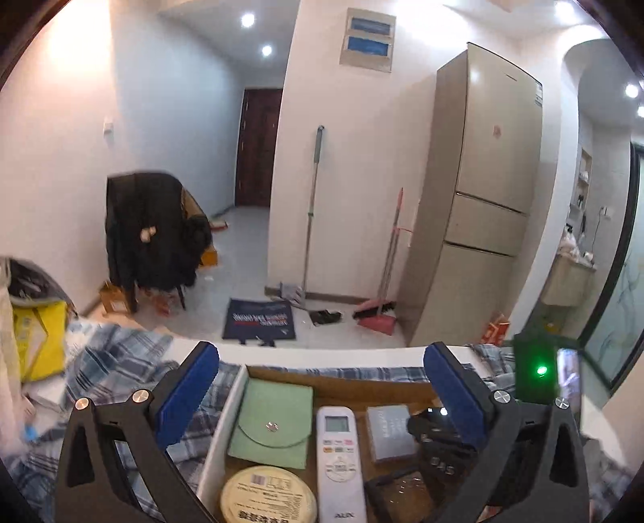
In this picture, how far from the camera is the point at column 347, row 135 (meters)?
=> Close to 1.313 meters.
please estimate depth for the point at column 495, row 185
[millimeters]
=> Approximately 926 millimeters.
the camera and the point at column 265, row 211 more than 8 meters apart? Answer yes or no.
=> No
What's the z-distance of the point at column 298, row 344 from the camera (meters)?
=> Roughly 1.356 meters.
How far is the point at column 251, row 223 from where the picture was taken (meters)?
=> The depth is 3.317 meters.
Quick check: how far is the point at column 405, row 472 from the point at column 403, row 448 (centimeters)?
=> Straight line: 2.7 centimeters.
